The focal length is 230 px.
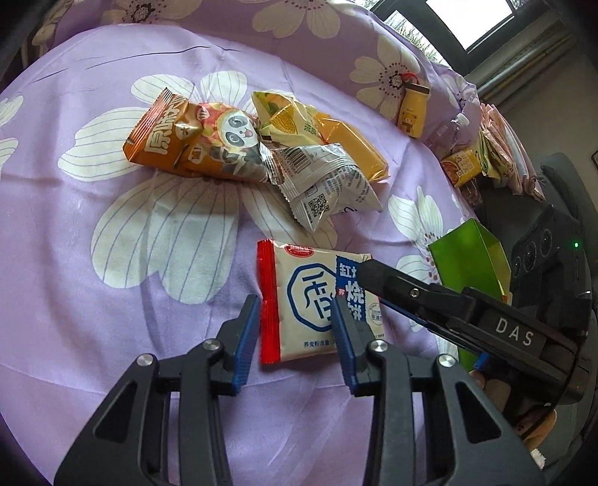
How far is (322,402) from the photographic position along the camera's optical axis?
0.11 m

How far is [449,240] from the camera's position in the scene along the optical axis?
0.23 meters

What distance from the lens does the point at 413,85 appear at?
0.39 meters

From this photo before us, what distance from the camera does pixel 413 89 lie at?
40.1 centimetres

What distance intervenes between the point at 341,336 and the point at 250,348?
37 millimetres

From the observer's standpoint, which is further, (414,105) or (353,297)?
(414,105)

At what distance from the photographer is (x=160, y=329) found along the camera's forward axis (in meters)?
0.09

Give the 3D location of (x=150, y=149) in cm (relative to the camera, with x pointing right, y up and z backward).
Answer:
(-8.2, 5.2, -9.8)

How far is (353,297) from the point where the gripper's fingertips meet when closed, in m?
0.04

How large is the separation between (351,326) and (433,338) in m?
0.15

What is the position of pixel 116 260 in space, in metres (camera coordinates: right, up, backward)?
(-0.093, -0.008, -0.089)

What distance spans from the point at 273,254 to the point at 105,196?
0.11 metres

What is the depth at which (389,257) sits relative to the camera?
20.1 cm

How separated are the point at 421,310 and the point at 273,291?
0.252 feet

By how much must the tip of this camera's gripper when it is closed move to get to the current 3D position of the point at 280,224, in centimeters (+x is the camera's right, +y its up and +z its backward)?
(-1.3, 4.9, -2.2)

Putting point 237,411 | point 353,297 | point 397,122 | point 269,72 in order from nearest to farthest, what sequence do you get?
point 237,411, point 353,297, point 269,72, point 397,122

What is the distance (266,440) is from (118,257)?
11.9 cm

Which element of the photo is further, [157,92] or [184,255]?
[157,92]

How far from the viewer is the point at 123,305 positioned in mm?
83

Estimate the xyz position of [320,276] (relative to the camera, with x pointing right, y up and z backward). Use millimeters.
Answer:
(12, -19, -134)

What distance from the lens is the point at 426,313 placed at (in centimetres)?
9.7

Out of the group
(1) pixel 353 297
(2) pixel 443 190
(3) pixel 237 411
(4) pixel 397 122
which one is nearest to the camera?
(3) pixel 237 411

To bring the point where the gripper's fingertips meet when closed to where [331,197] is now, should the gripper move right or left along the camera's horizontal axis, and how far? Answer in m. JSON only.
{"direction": "right", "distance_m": 0.020}

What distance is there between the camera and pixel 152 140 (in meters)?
0.10

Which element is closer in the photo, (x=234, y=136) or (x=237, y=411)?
(x=237, y=411)

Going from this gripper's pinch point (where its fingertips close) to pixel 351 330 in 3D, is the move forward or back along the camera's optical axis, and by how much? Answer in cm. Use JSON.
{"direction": "back", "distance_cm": 4.4}

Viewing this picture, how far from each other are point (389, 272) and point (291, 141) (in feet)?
0.43
